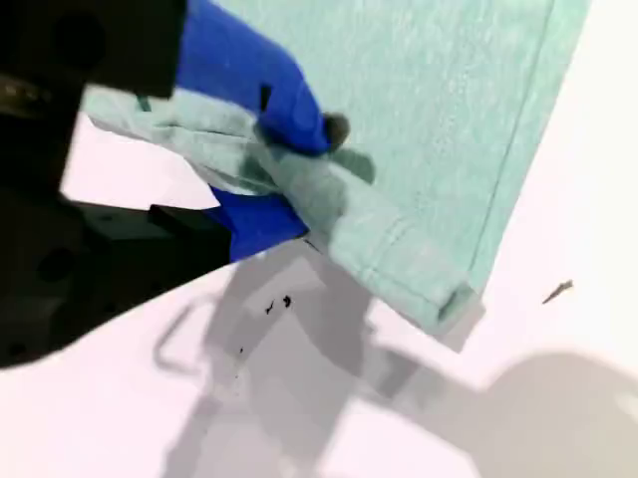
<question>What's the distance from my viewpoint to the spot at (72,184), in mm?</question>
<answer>Somewhere near 197 millimeters.</answer>
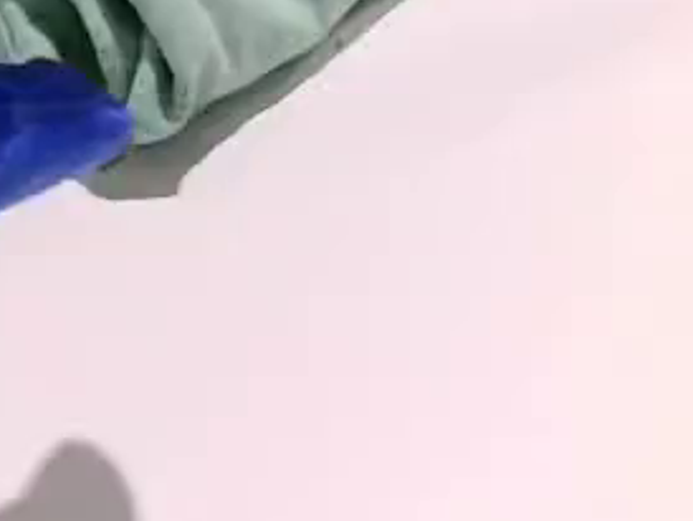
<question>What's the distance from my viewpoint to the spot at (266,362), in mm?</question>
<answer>Somewhere near 171 millimeters.</answer>
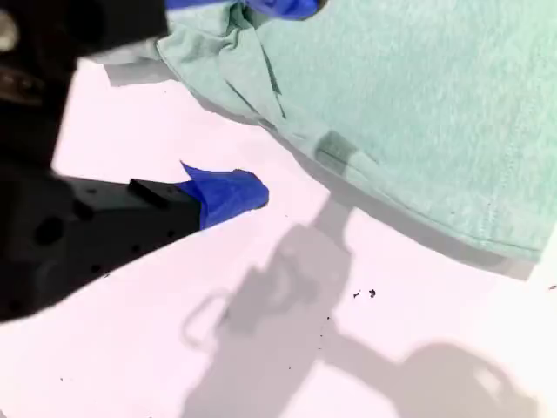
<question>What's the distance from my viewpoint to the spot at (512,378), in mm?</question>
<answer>Somewhere near 126 millimeters.</answer>
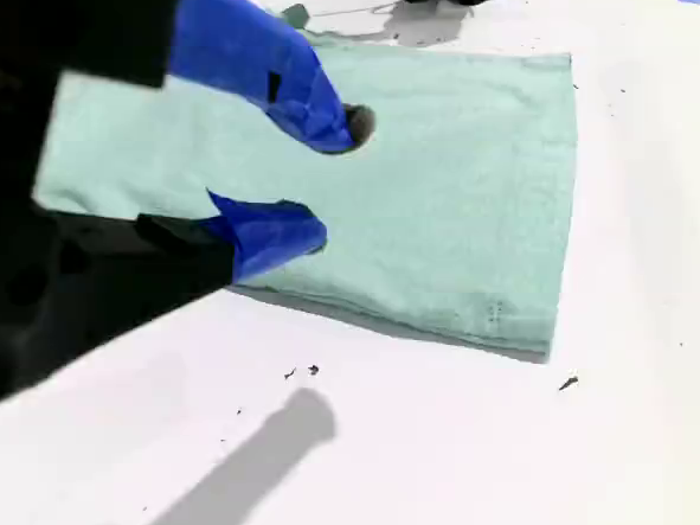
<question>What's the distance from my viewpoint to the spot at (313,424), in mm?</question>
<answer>Somewhere near 146 millimeters.</answer>
